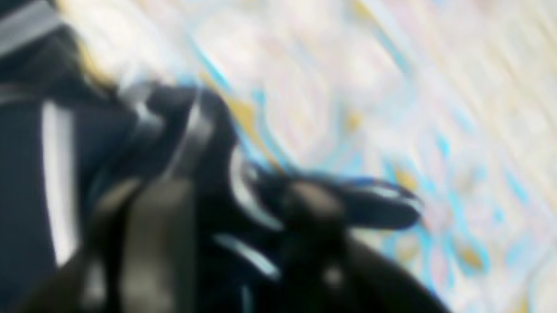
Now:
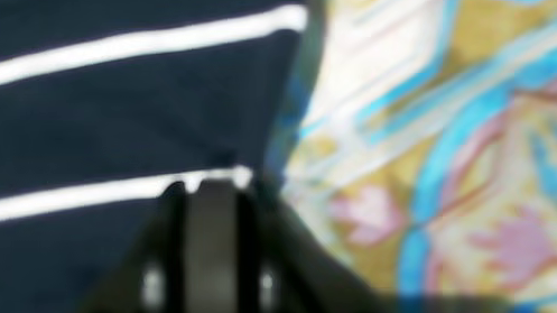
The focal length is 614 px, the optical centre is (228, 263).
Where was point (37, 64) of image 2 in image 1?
out of view
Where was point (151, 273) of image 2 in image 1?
on the gripper
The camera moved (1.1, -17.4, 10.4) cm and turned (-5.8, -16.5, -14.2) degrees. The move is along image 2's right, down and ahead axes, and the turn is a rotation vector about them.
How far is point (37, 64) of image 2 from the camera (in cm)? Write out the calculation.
Same point in image 1: out of view, so can't triangulate
Depth by eye ≈ 11.2 cm
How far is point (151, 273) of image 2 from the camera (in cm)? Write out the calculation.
Same point in image 1: it moves with the camera, so can't triangulate
Depth by eye ≈ 9.1 cm
